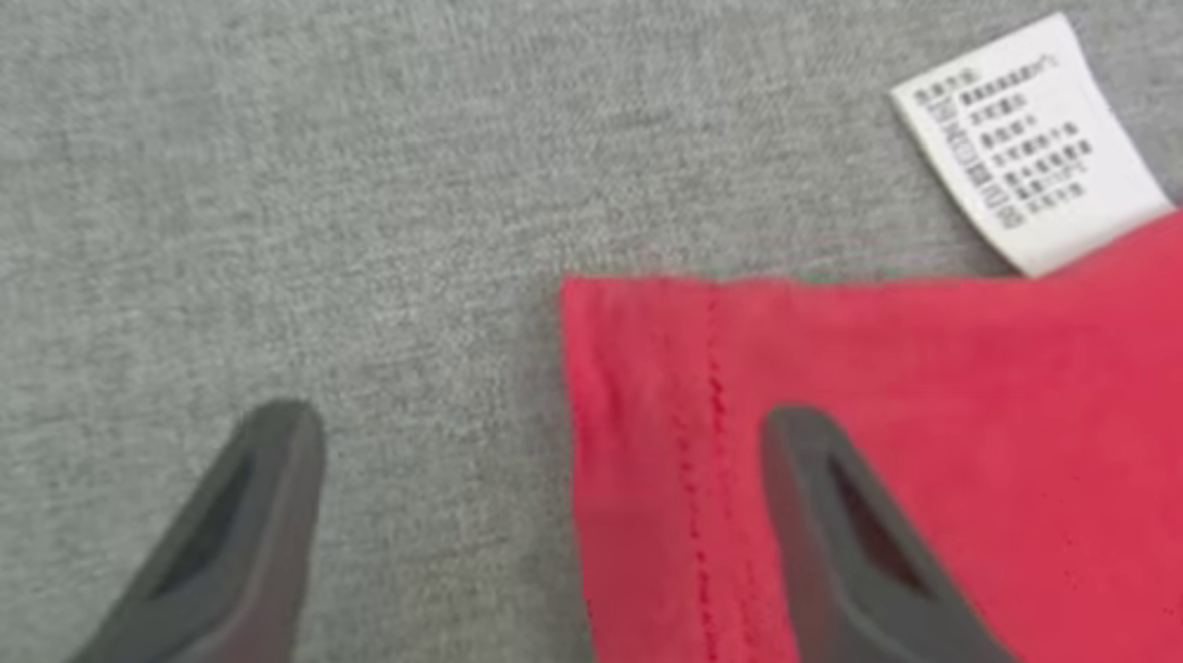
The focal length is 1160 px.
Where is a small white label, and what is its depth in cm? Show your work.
Location: (1009, 116)
Endpoints: (976, 51), (1085, 249)
Apparent size = sqrt((1085 - 976)**2 + (249 - 51)**2) = 226 px
True size ~ 2.8 cm
Depth = focal length * true size / apparent size = 1160 * 2.8 / 226 = 14.4 cm
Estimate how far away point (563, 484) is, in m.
0.129
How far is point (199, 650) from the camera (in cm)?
7.5
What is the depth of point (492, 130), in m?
0.135
